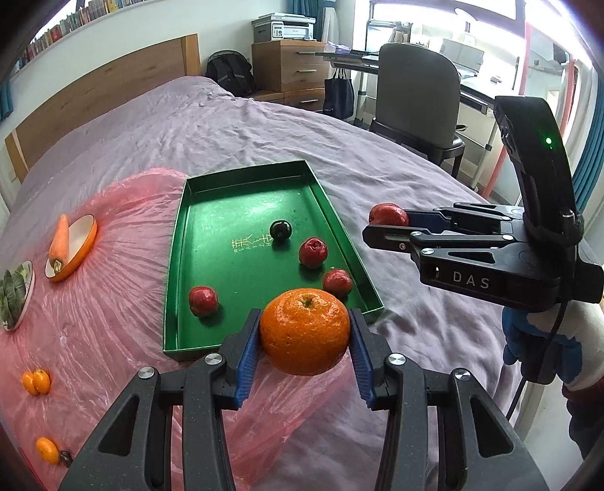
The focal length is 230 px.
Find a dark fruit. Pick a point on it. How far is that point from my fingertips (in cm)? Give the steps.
Where the fingertips would meet: pixel (302, 316), depth ~ 13.1 cm
Dark fruit: pixel (280, 229), depth ~ 29.0 cm
Ahead = object depth - fingertip depth = 29.0 - 13.1 = 15.9 cm
Right of the fingertips ~ -2.8 cm
Down from the fingertips ~ -6.8 cm
Distance = sqrt(ahead**2 + right**2 + down**2) = sqrt(15.9**2 + (-2.8)**2 + (-6.8)**2) = 17.5 cm
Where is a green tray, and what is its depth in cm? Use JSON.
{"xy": [227, 212], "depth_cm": 34.1}
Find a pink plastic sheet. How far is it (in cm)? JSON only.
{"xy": [113, 302], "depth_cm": 22.7}
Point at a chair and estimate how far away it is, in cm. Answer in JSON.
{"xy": [415, 94], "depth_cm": 71.8}
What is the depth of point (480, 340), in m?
0.198
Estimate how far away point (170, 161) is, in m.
0.474
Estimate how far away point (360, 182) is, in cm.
38.3
